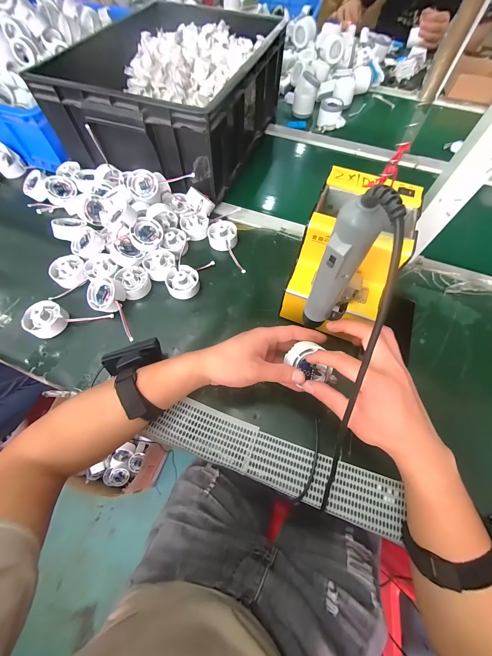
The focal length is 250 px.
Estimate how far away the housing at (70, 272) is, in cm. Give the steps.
Opposite edges: (48, 272), (85, 272)
Real size ≈ 6.4 cm
Size in pixels = 85 - 48 = 37 px
Distance from the camera = focal length × real size / size in pixels = 250 × 6.4 / 37 = 43.2 cm
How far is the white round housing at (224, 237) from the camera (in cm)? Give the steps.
Opposite edges: (222, 219), (222, 252)
Real size ≈ 6.1 cm
Size in pixels = 252 - 219 = 33 px
Distance from the camera = focal length × real size / size in pixels = 250 × 6.1 / 33 = 46.2 cm
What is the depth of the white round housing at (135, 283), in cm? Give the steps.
Opposite edges: (124, 267), (141, 299)
Real size ≈ 6.1 cm
Size in pixels = √((141 - 124)² + (299 - 267)²) = 36 px
Distance from the camera = focal length × real size / size in pixels = 250 × 6.1 / 36 = 42.4 cm
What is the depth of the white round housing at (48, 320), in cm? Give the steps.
Opposite edges: (21, 319), (68, 319)
Real size ≈ 7.4 cm
Size in pixels = 68 - 21 = 47 px
Distance from the camera = focal length × real size / size in pixels = 250 × 7.4 / 47 = 39.4 cm
